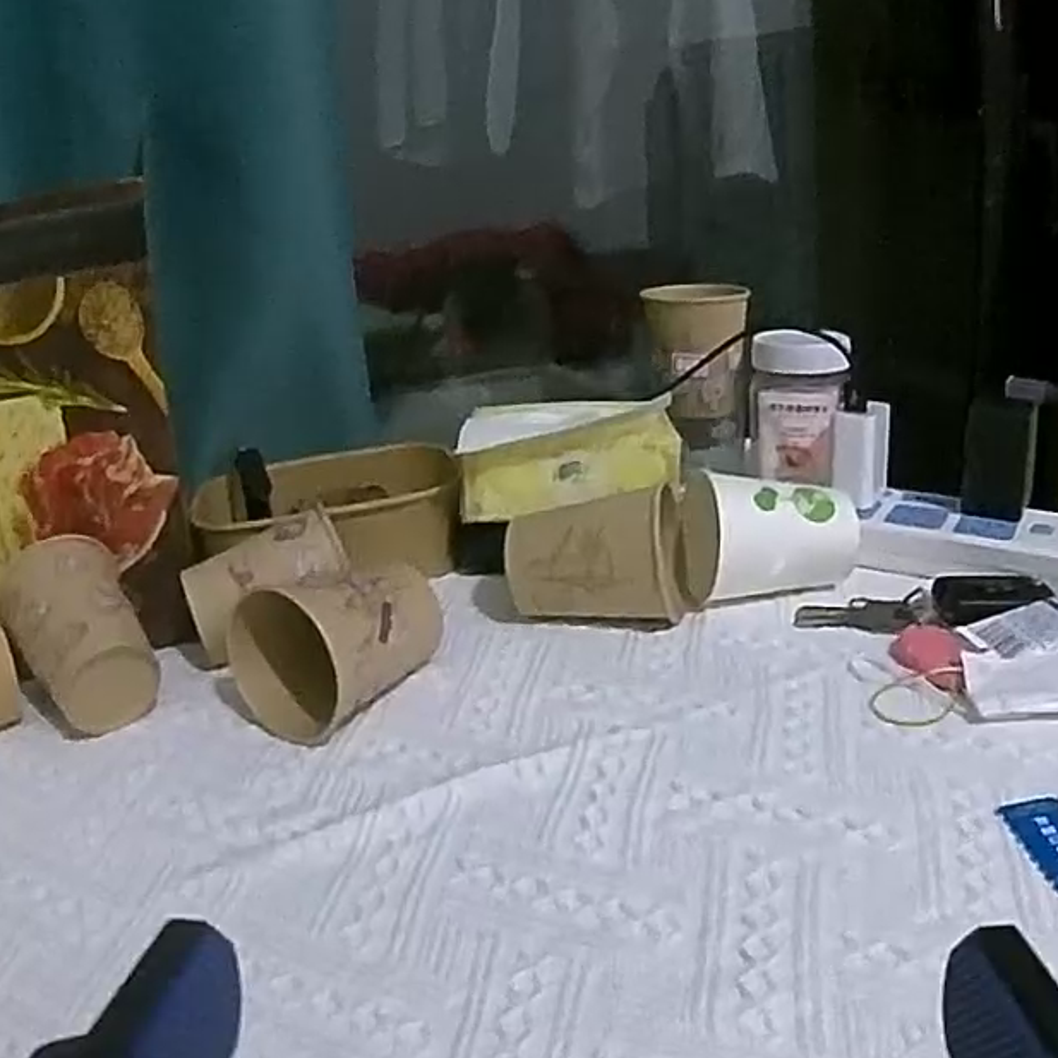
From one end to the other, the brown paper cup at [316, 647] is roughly 10.1 cm.
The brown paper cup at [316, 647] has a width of 6.2 cm.
